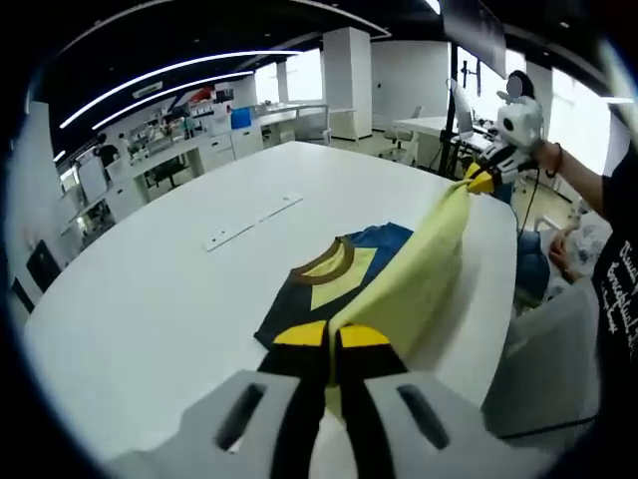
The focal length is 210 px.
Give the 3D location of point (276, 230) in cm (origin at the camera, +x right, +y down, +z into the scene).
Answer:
(-12.1, -1.3, 48.0)

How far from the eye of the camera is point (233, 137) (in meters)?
2.019

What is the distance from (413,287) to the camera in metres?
0.151

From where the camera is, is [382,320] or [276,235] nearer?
[382,320]

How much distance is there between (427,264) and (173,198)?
3.003 feet

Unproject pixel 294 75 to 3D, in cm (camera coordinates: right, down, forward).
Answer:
(-98.3, -463.4, 475.1)

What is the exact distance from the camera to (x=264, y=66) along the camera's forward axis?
16.849 feet

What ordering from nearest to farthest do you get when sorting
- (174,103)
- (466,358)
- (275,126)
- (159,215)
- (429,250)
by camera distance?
(429,250)
(466,358)
(159,215)
(275,126)
(174,103)

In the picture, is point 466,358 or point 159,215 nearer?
point 466,358

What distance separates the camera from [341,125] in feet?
12.074

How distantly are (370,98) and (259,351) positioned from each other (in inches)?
195.93

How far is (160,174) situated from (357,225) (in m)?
3.098

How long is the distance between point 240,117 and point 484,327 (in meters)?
2.786

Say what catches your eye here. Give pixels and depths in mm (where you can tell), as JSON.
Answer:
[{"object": "garment", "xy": [400, 288], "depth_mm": 141}, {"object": "worktop", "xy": [149, 298]}]

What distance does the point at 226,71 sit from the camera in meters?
4.644

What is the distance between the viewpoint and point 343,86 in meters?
3.582

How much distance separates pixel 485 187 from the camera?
258mm

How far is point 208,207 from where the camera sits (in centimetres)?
59.8
